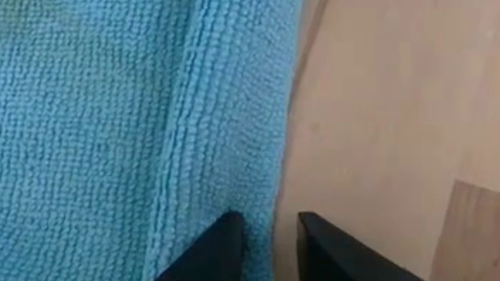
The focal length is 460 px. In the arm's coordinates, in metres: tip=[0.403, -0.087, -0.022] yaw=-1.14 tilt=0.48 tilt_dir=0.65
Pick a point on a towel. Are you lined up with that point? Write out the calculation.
Towel: pixel (39, 114)
Spot straight below the gripper: (263, 236)
Gap right in the picture ≈ -0.054 m
Gap up in the picture ≈ 0.029 m
Picture right, in the arm's axes = (cos(yaw), sin(yaw)) = (cos(-1.14), sin(-1.14)) = (0.418, -0.909)
Picture up, in the arm's axes = (-sin(yaw), cos(yaw)) = (0.909, 0.418)
Move = gap right × picture right + gap up × picture up = -0.054 × (0.418, -0.909) + 0.029 × (0.909, 0.418) = (0.004, 0.061) m
Target = tip + move = (0.403, -0.087) + (0.004, 0.061) = (0.407, -0.026) m
Length of the move = √(0.004² + 0.061²) = 0.061 m
Lined up (within 0.02 m)? 0.061 ≥ 0.02, so no
